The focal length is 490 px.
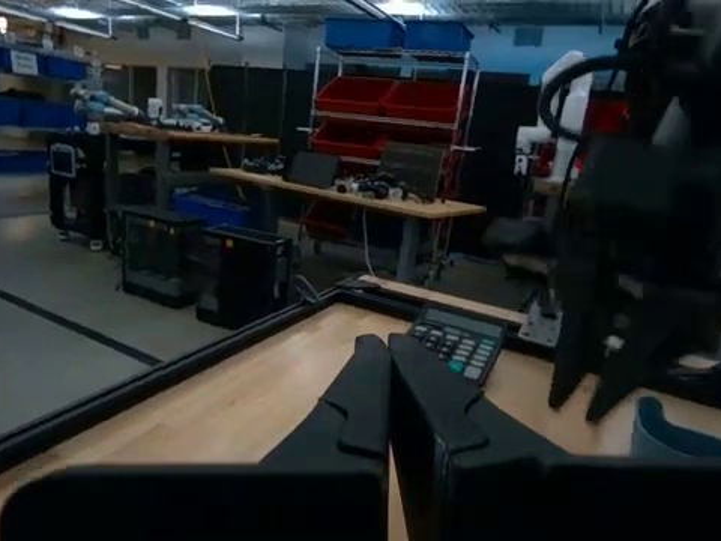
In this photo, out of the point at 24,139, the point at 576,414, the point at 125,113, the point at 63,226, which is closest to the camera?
the point at 576,414

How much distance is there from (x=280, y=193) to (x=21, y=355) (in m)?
2.064

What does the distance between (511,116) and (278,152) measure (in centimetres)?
178.7

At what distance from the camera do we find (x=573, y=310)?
27.7 cm

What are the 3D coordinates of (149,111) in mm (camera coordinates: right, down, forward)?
(-1642, -1231, 3686)

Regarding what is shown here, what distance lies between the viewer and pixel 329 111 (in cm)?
368.0

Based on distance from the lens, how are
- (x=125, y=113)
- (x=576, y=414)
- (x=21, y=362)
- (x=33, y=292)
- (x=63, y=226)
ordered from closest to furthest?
(x=576, y=414) → (x=21, y=362) → (x=33, y=292) → (x=125, y=113) → (x=63, y=226)

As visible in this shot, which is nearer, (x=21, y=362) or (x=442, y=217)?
(x=21, y=362)

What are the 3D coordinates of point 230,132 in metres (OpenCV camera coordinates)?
(-1.081, -1.140, 3.984)

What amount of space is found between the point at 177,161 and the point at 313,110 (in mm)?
1165

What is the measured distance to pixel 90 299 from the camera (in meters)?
2.865

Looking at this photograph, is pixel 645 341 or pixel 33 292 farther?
pixel 33 292

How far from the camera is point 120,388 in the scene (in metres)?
0.442

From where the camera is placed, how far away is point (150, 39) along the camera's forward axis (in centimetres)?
476.2

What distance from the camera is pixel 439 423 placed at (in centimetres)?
6.7

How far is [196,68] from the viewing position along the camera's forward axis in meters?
4.549

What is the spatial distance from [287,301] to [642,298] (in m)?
2.507

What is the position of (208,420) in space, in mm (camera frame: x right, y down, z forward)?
(-142, 139, 442)

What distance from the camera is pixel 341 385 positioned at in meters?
0.079

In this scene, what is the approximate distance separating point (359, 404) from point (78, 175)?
176.05 inches

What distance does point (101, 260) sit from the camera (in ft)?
11.799

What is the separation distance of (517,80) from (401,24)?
930mm

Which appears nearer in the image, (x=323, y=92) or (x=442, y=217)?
(x=442, y=217)
